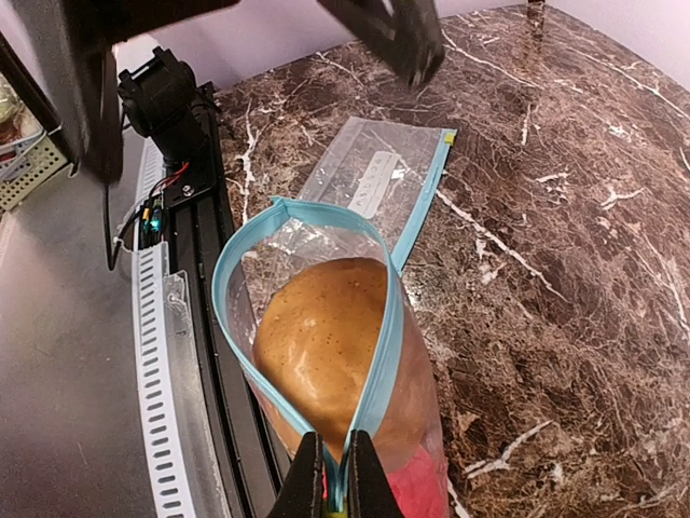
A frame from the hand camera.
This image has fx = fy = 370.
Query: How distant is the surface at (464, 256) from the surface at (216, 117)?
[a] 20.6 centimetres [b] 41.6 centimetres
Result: b
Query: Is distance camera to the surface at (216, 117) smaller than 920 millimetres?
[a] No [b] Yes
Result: b
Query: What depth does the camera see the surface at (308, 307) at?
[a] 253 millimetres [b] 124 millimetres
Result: b
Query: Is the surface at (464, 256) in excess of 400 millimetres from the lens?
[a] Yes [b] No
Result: b
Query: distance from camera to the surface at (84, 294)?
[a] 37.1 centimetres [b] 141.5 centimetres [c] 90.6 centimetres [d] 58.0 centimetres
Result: a
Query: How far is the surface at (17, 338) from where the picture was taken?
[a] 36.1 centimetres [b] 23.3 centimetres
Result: a
